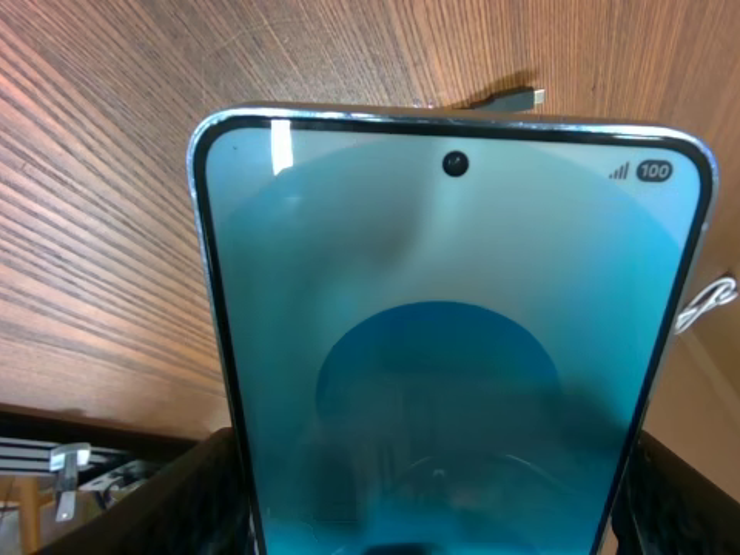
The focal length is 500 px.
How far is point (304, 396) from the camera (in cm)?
8.2
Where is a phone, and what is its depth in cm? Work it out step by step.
Pixel: (450, 248)
Edge pixels: (218, 329), (669, 329)
Apparent span = 669 − 218 = 451 px
Real span ≈ 7.0 cm
Distance from the camera = focal length × real span ÷ apparent span = 500 × 7.0 ÷ 451 = 7.8 cm
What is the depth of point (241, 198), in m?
0.068
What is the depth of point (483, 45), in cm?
23.6
